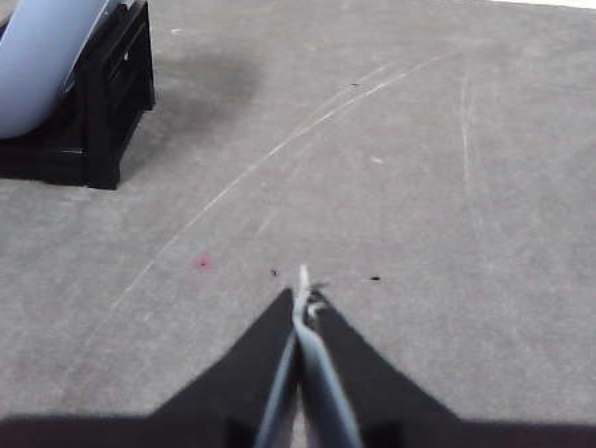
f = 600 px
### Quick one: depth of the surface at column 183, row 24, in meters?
Approximately 0.587 m.

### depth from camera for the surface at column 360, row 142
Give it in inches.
About 17.0 in.

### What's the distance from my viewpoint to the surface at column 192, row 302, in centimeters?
Around 29.3 cm.

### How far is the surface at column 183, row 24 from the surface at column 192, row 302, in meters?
The distance is about 0.382 m.

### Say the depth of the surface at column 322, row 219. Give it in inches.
13.9 in or so.

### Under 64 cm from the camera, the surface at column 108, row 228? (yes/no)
Yes

